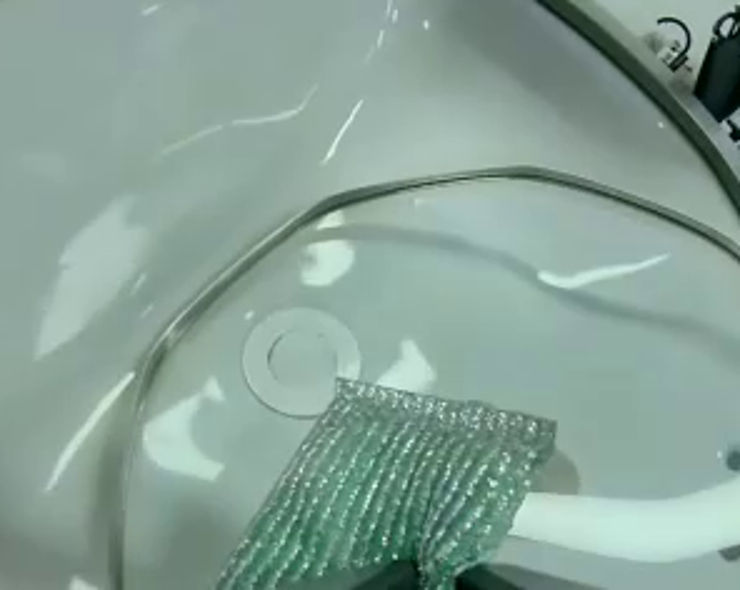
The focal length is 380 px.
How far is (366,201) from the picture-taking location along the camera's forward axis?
0.766 feet

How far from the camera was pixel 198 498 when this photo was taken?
0.447ft

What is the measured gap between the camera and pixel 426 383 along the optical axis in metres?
0.198

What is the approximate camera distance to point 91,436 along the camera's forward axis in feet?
0.425

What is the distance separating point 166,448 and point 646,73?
1.124 ft

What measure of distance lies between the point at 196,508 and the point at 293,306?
0.348 feet

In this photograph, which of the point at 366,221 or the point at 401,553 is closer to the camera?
the point at 401,553

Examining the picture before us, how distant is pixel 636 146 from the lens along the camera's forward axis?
216 mm

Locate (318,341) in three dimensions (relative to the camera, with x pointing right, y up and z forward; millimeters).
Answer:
(-26, -23, 193)

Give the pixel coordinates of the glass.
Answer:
(638,311)

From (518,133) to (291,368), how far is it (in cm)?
20.1

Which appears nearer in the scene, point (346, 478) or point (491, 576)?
point (491, 576)

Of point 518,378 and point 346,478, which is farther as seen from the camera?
point 518,378

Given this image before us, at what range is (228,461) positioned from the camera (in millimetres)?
149

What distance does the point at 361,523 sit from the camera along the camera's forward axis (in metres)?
0.102

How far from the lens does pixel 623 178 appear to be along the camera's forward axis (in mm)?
216

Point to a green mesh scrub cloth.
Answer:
[391,491]

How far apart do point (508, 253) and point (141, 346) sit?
0.205m

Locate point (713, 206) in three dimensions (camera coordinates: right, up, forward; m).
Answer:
(0.224, 0.073, 0.195)
